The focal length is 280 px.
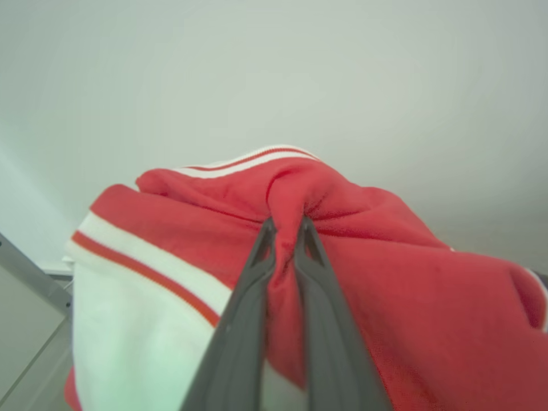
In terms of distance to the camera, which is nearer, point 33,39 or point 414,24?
point 414,24

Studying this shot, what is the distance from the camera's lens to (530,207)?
37.6 cm

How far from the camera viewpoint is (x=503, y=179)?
367 mm

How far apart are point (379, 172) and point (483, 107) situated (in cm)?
14.7

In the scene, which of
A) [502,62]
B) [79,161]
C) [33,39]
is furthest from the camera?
[79,161]

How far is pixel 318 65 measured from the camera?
1.153 ft

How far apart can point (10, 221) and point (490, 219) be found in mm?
1004

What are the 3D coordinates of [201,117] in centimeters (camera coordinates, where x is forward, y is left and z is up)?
(42.3, 10.9, 13.2)

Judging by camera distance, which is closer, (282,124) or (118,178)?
(282,124)

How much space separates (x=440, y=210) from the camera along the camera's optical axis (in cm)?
41.1

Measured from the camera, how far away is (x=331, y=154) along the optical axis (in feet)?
1.335

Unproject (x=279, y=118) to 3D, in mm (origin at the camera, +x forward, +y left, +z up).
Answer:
(398, -9, 123)

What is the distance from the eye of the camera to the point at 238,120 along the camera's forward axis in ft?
1.356

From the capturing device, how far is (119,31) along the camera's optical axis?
381mm

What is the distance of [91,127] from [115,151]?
5.3 centimetres

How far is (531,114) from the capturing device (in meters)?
0.321

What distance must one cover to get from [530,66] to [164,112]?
1.568 feet
